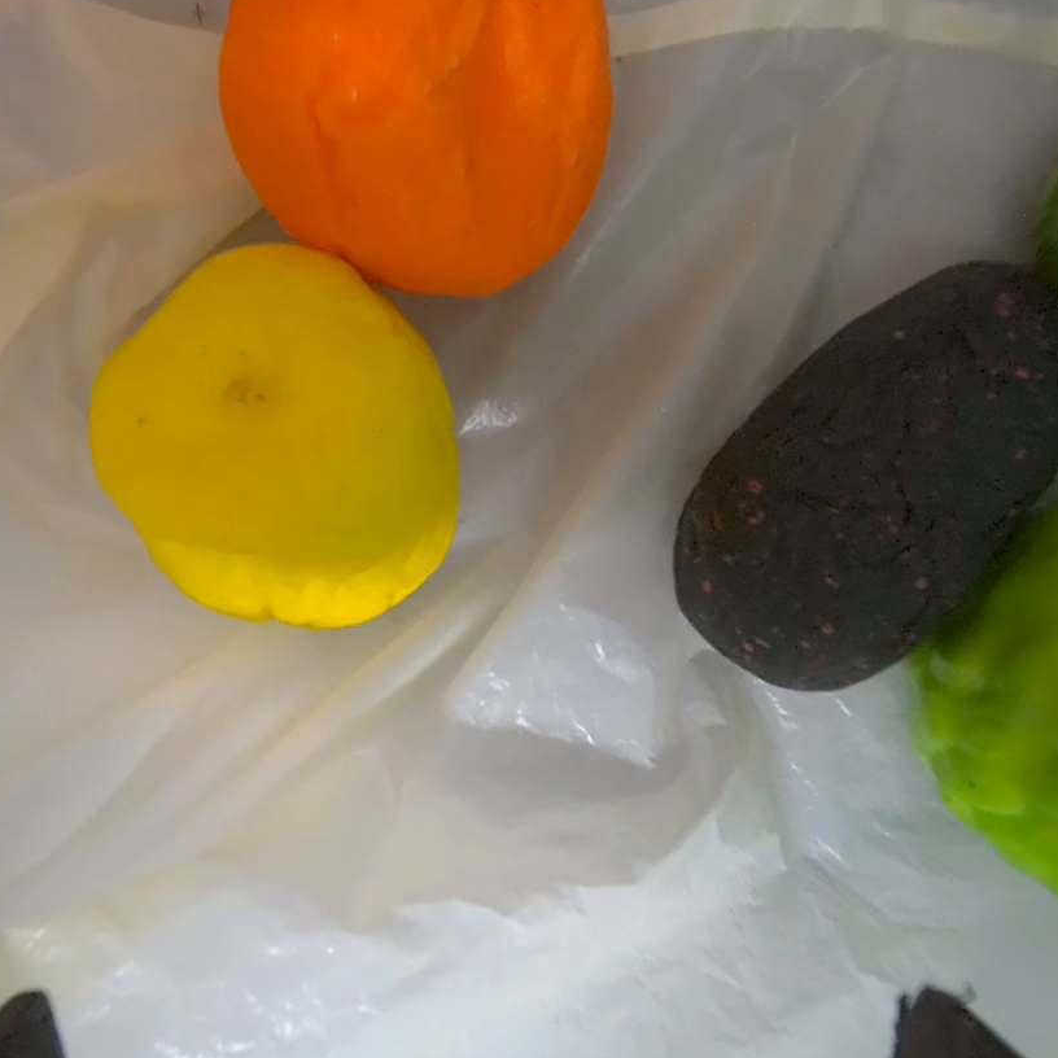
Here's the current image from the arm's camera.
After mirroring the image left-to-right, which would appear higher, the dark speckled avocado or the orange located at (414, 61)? the orange
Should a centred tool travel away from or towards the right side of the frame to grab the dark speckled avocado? towards
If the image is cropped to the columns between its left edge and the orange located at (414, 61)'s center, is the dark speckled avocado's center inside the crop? no
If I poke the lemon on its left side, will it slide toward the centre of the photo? yes
